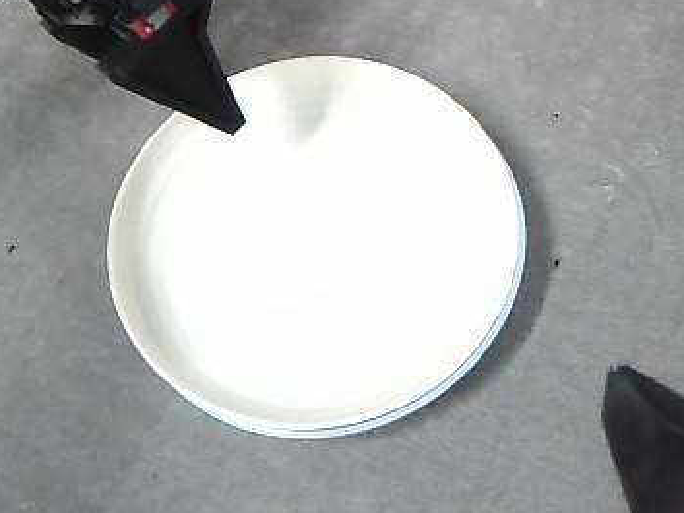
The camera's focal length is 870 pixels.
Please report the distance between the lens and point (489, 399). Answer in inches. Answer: 16.0 in
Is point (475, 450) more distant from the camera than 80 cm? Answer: no
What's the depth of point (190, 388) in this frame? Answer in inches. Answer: 16.1 in
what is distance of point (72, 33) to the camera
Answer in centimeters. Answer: 37.3 cm
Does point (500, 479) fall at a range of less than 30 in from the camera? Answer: yes
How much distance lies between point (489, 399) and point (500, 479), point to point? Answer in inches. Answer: 1.4 in
